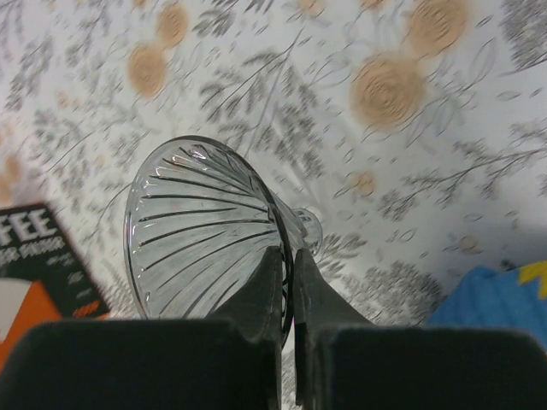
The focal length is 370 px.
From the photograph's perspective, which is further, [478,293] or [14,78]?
[14,78]

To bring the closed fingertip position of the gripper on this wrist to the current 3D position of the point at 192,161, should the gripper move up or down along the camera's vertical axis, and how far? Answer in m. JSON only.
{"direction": "up", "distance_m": 0.040}

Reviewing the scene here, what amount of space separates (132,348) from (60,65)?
37.0 centimetres

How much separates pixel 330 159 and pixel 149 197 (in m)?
0.106

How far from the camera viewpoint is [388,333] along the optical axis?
32mm

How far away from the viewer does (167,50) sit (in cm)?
26.9

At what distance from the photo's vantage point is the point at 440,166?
0.632 ft

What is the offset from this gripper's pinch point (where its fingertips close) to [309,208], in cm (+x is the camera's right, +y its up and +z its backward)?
(1.6, 1.8, -8.7)

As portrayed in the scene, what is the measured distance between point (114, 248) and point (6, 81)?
8.01 inches

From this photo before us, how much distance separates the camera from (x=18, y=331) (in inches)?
11.67

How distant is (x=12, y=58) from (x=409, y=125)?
375mm

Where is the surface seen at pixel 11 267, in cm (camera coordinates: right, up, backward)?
(-22.1, -5.3, -32.1)

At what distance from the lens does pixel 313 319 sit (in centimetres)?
7.6

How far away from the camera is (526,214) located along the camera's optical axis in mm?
176

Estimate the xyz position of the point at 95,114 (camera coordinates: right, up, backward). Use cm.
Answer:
(-15.0, 7.6, -32.0)

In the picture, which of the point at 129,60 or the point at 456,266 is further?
the point at 129,60

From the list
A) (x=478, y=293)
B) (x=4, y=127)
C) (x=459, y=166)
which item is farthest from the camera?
(x=4, y=127)

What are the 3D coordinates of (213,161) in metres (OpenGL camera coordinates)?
(-0.026, 0.019, -0.163)

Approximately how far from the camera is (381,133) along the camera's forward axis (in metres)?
0.205

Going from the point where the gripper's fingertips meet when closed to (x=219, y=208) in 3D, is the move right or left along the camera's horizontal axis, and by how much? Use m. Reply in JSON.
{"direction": "left", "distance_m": 0.034}

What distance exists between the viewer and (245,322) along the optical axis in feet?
0.247

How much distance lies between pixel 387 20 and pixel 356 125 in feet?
0.184

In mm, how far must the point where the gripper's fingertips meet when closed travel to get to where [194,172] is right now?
61

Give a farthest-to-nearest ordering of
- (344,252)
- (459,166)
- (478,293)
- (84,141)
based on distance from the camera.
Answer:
(84,141)
(344,252)
(459,166)
(478,293)

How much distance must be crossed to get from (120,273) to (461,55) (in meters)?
0.319

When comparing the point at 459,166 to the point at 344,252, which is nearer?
the point at 459,166

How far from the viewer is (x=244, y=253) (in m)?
0.201
